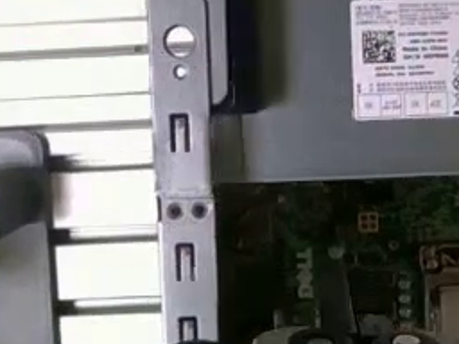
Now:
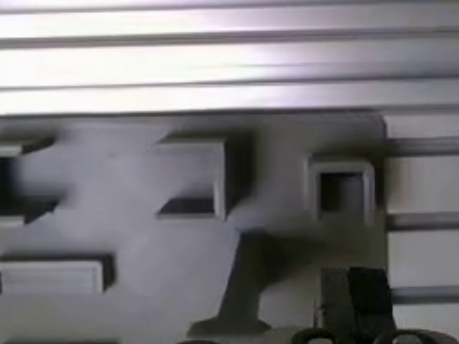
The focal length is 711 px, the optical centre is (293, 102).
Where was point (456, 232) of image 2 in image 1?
[119, 245]
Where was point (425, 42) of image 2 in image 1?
[81, 62]
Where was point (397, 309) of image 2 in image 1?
[66, 321]
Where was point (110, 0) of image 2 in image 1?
out of view
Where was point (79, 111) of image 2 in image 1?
out of view
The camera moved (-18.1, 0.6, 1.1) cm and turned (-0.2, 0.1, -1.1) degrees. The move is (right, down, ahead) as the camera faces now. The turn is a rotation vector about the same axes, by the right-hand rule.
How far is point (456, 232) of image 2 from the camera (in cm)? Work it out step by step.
Same point in image 1: (119, 245)
Lens distortion: small
Corrected for the turn = (119, 245) rotated by (0.2, -0.1, 1.1) degrees = (115, 239)
Parallax in x = 115 - 456 = -341 px
Pixels from centre = 115 - 293 = -178 px
Depth = (focal length * move right - pixels from centre * move ahead) / parallax = (711 * (-18.1) - (-178) * 1.1) / (-341) = (-12869.1 - (-195.8)) / (-341) = -12673.3 / (-341) = 37.2 cm
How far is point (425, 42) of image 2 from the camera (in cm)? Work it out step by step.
Same point in image 1: (81, 62)
Lens distortion: small
Corrected for the turn = (81, 62) rotated by (0.2, -0.1, 1.1) degrees = (80, 55)
Parallax in x = 80 - 425 = -345 px
Pixels from centre = 80 - 293 = -213 px
Depth = (focal length * move right - pixels from centre * move ahead) / parallax = (711 * (-18.1) - (-213) * 1.1) / (-345) = (-12869.1 - (-234.3)) / (-345) = -12634.8 / (-345) = 36.6 cm
